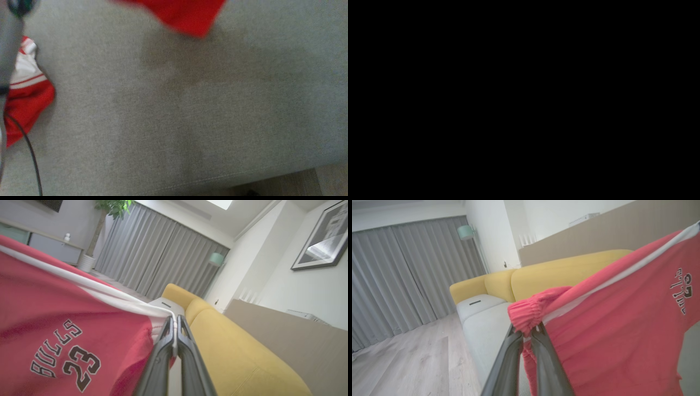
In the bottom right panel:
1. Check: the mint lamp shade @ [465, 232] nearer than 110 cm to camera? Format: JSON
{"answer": false}
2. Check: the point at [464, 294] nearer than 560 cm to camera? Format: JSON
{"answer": true}
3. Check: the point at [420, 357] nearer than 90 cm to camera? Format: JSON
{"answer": false}
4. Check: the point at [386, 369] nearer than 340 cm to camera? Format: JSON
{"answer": true}
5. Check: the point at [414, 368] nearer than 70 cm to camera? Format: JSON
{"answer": false}
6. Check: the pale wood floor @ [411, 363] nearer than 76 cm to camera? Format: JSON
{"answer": false}
